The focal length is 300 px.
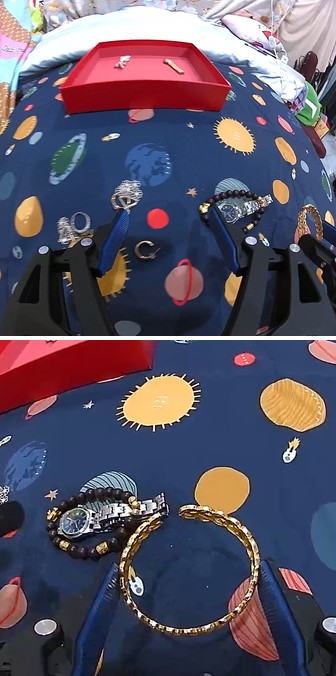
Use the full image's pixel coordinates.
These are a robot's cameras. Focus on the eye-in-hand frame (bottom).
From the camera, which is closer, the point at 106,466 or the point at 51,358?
the point at 106,466

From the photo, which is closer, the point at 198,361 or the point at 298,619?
the point at 298,619

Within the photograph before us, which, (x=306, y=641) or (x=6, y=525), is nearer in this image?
(x=306, y=641)

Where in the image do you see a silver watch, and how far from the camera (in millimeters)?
[109,516], 190 millimeters

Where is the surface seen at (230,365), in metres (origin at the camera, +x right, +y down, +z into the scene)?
(0.054, -0.126, 0.244)

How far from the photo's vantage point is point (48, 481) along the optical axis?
9.22 inches

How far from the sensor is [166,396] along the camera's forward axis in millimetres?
243

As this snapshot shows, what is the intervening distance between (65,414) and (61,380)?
0.043 metres

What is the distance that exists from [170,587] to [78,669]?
0.099 metres

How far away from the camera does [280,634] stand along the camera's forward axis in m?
0.085

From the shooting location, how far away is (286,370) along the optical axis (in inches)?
8.88

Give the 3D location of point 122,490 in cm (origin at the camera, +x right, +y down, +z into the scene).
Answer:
(-3.1, -1.1, 20.4)

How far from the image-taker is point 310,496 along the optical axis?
16.7 centimetres

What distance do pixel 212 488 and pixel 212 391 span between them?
9.4 centimetres

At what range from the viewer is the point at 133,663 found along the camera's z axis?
0.488ft

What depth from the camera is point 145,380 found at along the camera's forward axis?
262 millimetres

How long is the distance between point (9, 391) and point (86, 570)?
230mm

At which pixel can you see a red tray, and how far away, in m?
(70, 378), 0.276 m

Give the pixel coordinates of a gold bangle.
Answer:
(188,569)

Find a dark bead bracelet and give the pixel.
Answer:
(78, 551)

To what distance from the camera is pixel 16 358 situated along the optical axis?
39.1cm
